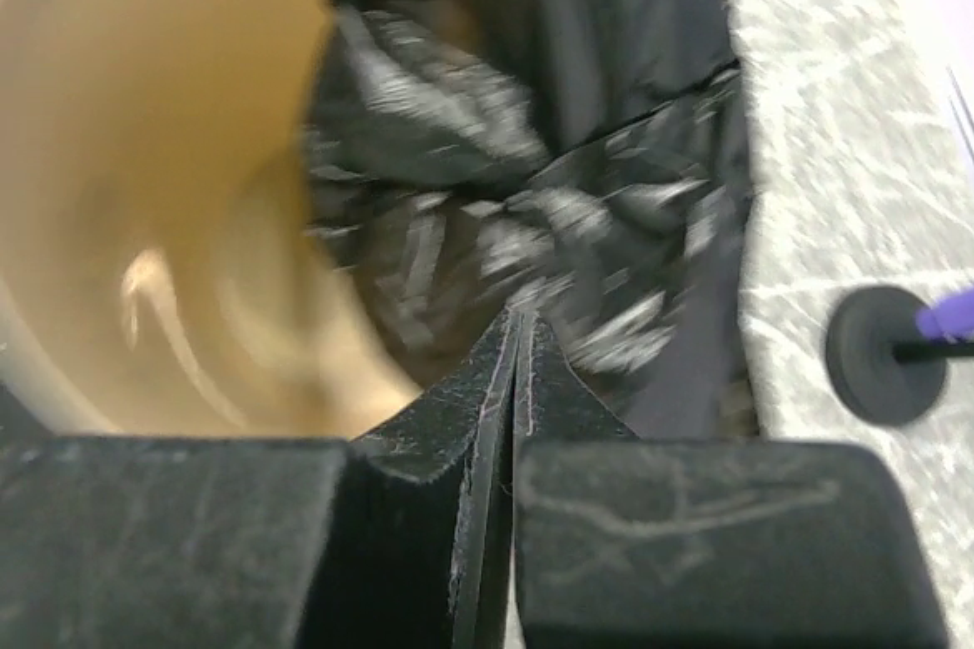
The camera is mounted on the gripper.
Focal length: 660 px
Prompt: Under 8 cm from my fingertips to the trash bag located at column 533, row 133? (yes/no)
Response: yes

